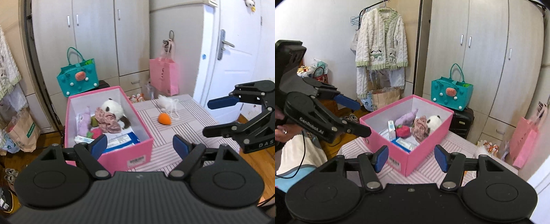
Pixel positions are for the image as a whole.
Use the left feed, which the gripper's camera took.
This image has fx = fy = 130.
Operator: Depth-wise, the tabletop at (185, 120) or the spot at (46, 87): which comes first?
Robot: The tabletop at (185, 120).
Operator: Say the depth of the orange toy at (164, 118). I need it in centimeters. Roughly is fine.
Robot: 46 cm.
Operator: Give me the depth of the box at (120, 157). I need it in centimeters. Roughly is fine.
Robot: 27 cm.
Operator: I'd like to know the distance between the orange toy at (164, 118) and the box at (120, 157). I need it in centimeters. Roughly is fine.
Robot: 25 cm.
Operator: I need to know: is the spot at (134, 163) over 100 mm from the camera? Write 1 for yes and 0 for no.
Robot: 1
